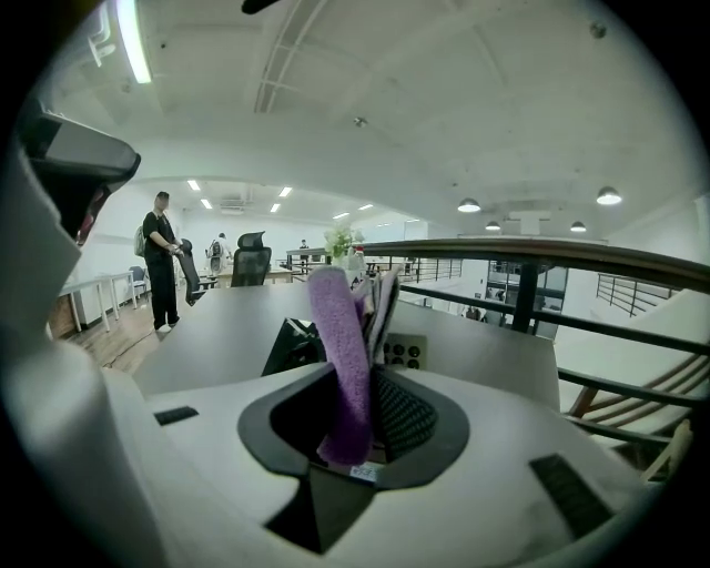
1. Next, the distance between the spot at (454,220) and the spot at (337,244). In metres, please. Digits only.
6.03
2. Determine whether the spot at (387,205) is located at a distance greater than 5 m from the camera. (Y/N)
N.
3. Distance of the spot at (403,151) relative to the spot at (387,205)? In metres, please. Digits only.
1.26
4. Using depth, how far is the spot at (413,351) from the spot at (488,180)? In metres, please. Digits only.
5.21
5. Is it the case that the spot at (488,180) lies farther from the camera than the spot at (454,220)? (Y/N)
N.
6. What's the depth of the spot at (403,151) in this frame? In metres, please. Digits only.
3.01
